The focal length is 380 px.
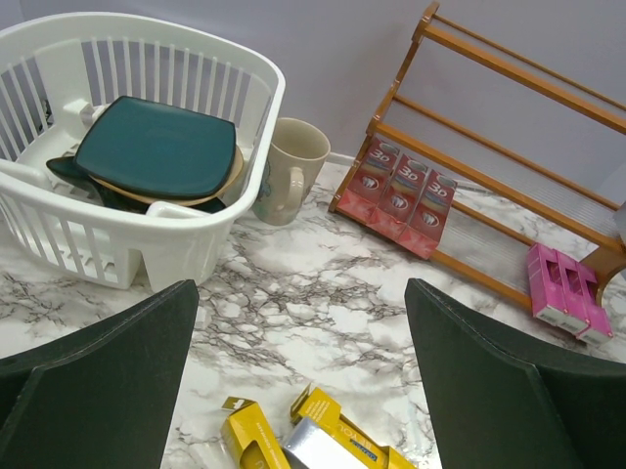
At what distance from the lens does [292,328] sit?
48.7cm

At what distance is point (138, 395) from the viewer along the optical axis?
0.325ft

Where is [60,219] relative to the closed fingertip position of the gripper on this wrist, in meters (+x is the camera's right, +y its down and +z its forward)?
(-0.222, -0.037, 0.190)

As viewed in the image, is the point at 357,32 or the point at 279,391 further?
the point at 357,32

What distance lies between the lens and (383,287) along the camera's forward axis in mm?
578

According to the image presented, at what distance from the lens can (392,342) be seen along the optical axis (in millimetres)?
519

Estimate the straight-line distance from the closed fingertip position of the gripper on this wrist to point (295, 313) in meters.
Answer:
0.363

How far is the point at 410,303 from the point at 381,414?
358 mm

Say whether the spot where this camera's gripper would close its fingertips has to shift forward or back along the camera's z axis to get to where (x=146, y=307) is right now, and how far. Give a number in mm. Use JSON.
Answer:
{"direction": "back", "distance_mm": 40}

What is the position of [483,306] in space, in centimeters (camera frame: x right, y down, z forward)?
(27.2, 10.9, 61.6)

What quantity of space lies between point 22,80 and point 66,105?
0.075 metres

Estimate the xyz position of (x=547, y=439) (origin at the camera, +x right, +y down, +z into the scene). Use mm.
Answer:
(38, 33, 62)

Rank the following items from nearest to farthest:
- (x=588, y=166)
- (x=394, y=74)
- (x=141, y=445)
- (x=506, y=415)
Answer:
1. (x=506, y=415)
2. (x=141, y=445)
3. (x=394, y=74)
4. (x=588, y=166)

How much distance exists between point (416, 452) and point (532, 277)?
1.255 ft

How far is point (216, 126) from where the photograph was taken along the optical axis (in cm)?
57.3

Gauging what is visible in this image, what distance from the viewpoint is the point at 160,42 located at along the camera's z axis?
22.94 inches

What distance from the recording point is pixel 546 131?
2.517 feet

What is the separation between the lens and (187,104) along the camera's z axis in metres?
0.657

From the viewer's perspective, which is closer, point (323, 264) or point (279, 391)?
point (279, 391)

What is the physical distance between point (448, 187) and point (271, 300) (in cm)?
39.6

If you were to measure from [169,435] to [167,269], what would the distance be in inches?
6.46

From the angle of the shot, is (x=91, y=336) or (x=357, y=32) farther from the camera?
(x=357, y=32)

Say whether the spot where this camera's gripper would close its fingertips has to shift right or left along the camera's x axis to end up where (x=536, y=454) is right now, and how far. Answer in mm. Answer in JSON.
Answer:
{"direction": "right", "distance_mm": 45}

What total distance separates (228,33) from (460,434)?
64.8 centimetres

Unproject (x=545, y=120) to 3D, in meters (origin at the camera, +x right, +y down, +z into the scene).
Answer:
(0.452, -0.233, 0.746)

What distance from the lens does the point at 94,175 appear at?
45.1 cm

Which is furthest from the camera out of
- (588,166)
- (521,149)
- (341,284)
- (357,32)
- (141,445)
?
(588,166)
